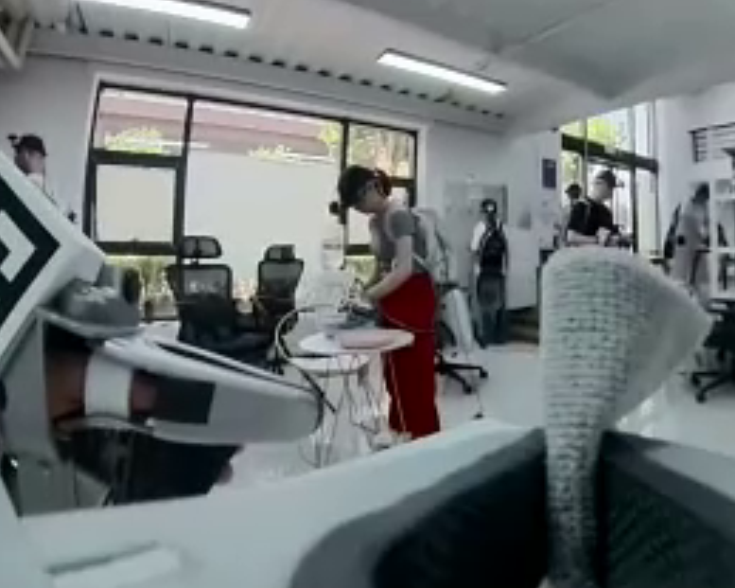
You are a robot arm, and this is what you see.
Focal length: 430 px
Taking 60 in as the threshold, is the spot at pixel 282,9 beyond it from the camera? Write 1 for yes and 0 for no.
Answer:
1
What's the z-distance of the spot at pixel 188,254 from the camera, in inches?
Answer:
about 138.7 in
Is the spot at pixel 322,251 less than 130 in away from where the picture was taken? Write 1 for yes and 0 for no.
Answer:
0
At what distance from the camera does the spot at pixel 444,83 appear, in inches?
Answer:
about 179.1 in
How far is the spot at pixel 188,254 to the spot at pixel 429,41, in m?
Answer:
about 2.679 m
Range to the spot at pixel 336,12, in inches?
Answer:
about 127.0 in
